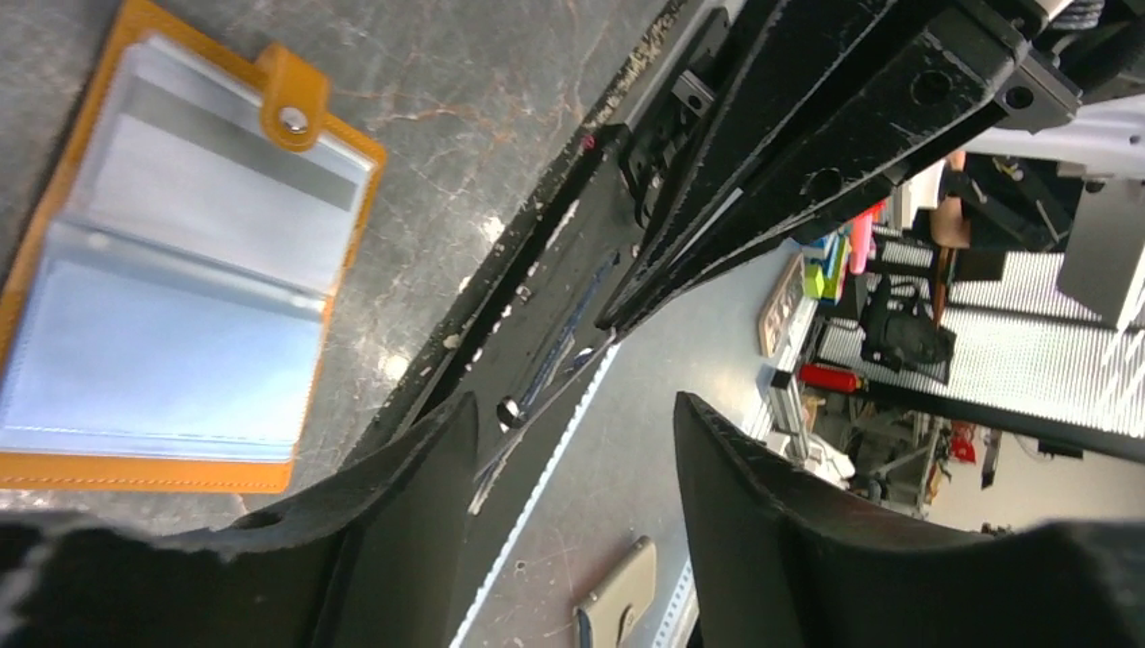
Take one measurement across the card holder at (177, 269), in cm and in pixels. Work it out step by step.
Physical size ≈ 15.8 cm
Edges: (114, 489), (243, 59)
Size in pixels = √((243 - 114)² + (489 - 59)²) = 449 px
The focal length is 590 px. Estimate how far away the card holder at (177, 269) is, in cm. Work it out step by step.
Distance = focal length · physical size / size in pixels = 590 · 15.8 / 449 = 20.8 cm
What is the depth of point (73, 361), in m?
0.182
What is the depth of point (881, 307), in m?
3.678
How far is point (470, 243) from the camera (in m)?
0.325
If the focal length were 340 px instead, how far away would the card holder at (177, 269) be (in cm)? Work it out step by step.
Distance = focal length · physical size / size in pixels = 340 · 15.8 / 449 = 12.0 cm
